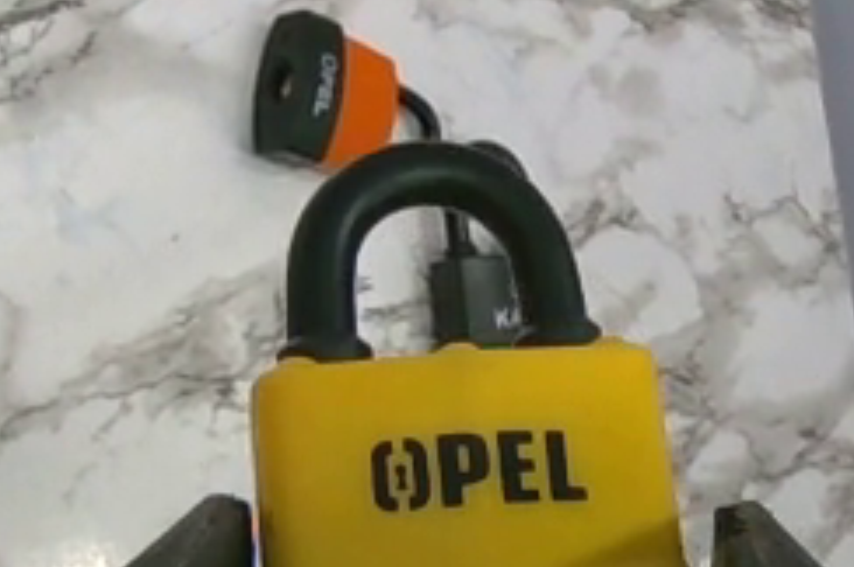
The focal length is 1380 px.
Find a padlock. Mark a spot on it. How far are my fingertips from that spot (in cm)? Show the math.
Where the fingertips would meet: at (489, 540), depth ~ 14.9 cm
Padlock: at (474, 558), depth ~ 13.5 cm
Forward = object depth - fingertip depth = 13.5 - 14.9 = -1.4 cm
Right of the fingertips ~ -0.1 cm
Down from the fingertips ~ 0.0 cm
Straight-line distance = sqrt(forward**2 + right**2 + down**2) = sqrt((-1.4)**2 + (-0.1)**2 + 0.0**2) = 1.4 cm
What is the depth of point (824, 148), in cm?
66.9
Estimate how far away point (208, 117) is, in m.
0.422
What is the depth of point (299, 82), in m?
0.420
